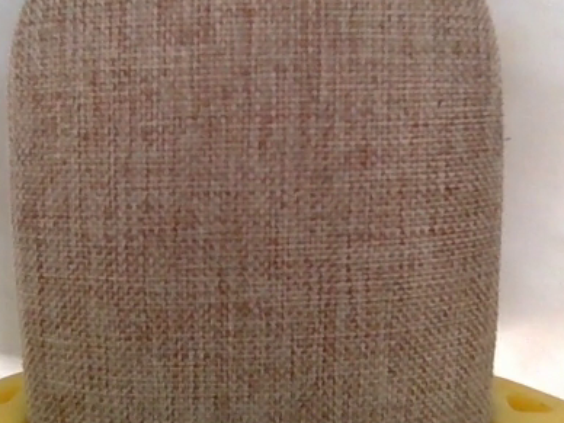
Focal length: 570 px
Say whether the tan woven pouch at (256, 178) is located less than 3 centimetres from the camera that shot this. (yes/no) no
Could you estimate how far the point at (22, 112) is from the camera? Report lengths in cm. Round it. Spell it out. six centimetres
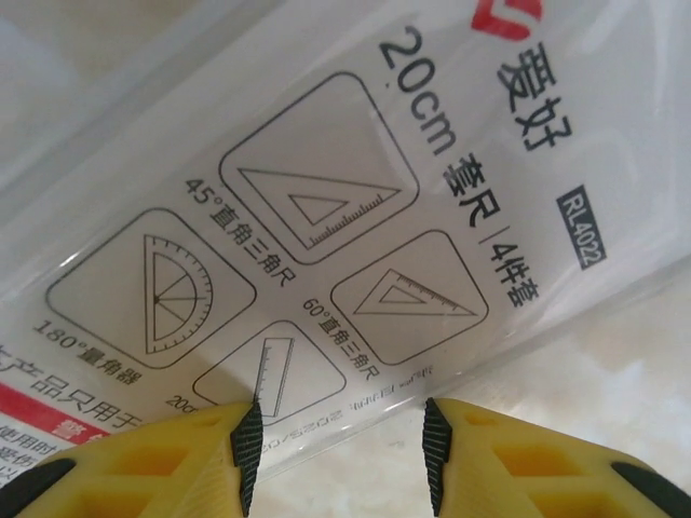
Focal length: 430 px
Say whether the point at (102, 153) is located less than 4 centimetres from the camera that shot this. (yes/no) no
Could you estimate how far the point at (135, 214) is from the camera? Report lengths in cm. Round it. Spell it out. seven centimetres
